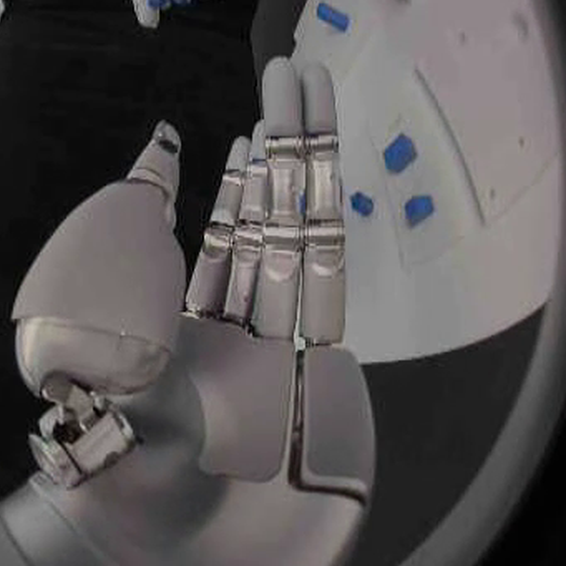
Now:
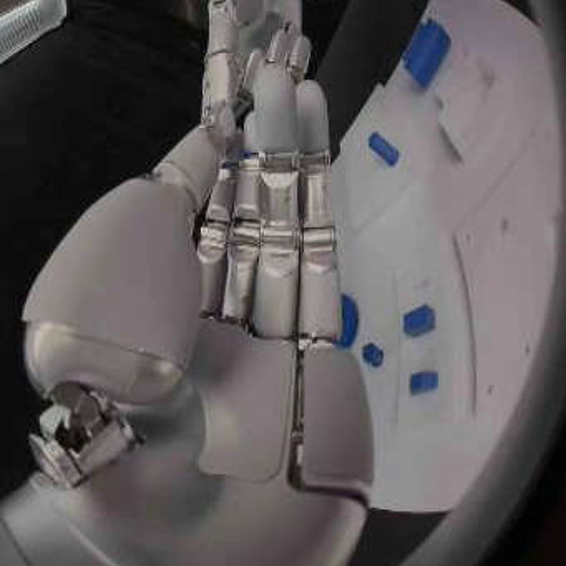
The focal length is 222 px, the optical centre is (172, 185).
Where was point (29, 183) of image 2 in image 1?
[3, 185]
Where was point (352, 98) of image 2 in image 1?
out of view
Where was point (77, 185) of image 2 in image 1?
[50, 168]
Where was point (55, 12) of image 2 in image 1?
out of view
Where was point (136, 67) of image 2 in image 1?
[85, 35]
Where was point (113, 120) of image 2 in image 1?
[72, 93]
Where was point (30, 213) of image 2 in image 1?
[11, 213]
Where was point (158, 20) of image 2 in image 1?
out of view
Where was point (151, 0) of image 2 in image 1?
out of view
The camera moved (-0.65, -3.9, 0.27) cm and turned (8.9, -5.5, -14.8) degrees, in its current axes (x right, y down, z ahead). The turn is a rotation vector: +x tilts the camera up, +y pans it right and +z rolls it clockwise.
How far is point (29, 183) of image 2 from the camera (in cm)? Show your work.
Match in image 1: (3, 185)
Lens distortion: too large to triangulate
Depth ≈ 84.6 cm
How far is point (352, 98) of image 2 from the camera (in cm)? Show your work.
Match in image 1: out of view, so can't triangulate
Depth ≈ 31.1 cm
